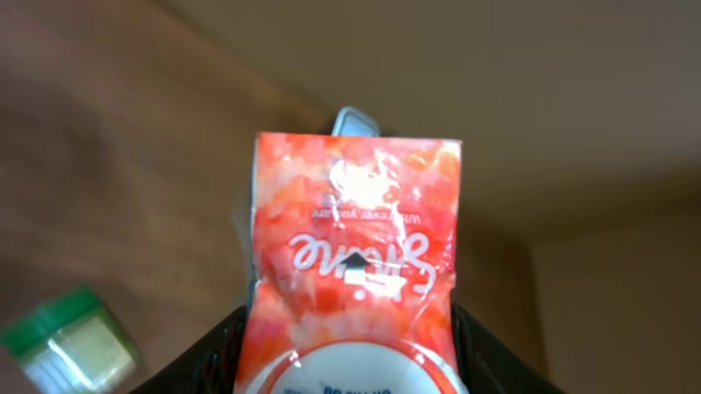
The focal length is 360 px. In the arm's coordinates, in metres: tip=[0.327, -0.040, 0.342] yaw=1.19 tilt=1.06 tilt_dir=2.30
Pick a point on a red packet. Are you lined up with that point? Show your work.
Red packet: pixel (356, 196)
Where the gripper would land, going straight down: (347, 323)
Error right in the picture ≈ -0.014 m (as if seen from straight overhead; perspective puts the point's pixel right of the landing spot)
Error up in the picture ≈ 0.026 m
Picture right, in the arm's axes = (cos(yaw), sin(yaw)) = (cos(1.19), sin(1.19)) = (0.372, 0.928)
Picture up, in the arm's axes = (-sin(yaw), cos(yaw)) = (-0.928, 0.372)
Move = error right × picture right + error up × picture up = -0.014 × (0.372, 0.928) + 0.026 × (-0.928, 0.372) = (-0.029, -0.003) m
New position = tip + move = (0.327, -0.040) + (-0.029, -0.003) = (0.298, -0.043) m
Distance to move = √((-0.029)² + (-0.003)²) = 0.029 m
Lined up (within 0.02 m)? 0.029 ≥ 0.02, so no
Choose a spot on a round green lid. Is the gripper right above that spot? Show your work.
Round green lid: pixel (57, 313)
Where the gripper would land, going straight down: (347, 323)
Error right in the picture ≈ -0.059 m
Error up in the picture ≈ 0.023 m
Picture right, in the arm's axes = (cos(yaw), sin(yaw)) = (cos(1.19), sin(1.19)) = (0.372, 0.928)
Picture up, in the arm's axes = (-sin(yaw), cos(yaw)) = (-0.928, 0.372)
Move = error right × picture right + error up × picture up = -0.059 × (0.372, 0.928) + 0.023 × (-0.928, 0.372) = (-0.043, -0.046) m
New position = tip + move = (0.327, -0.040) + (-0.043, -0.046) = (0.284, -0.086) m
Distance to move = √((-0.043)² + (-0.046)²) = 0.063 m
Lined up (within 0.02 m)? 0.063 ≥ 0.02, so no
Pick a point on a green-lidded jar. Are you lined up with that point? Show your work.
Green-lidded jar: pixel (71, 348)
Where the gripper would land, going straight down: (347, 323)
Error right in the picture ≈ -0.043 m
Error up in the picture ≈ -0.002 m
Picture right, in the arm's axes = (cos(yaw), sin(yaw)) = (cos(1.19), sin(1.19)) = (0.372, 0.928)
Picture up, in the arm's axes = (-sin(yaw), cos(yaw)) = (-0.928, 0.372)
Move = error right × picture right + error up × picture up = -0.043 × (0.372, 0.928) + (-0.002) × (-0.928, 0.372) = (-0.014, -0.041) m
New position = tip + move = (0.327, -0.040) + (-0.014, -0.041) = (0.313, -0.081) m
Distance to move = √((-0.014)² + (-0.041)²) = 0.043 m
Lined up (within 0.02 m)? 0.043 ≥ 0.02, so no
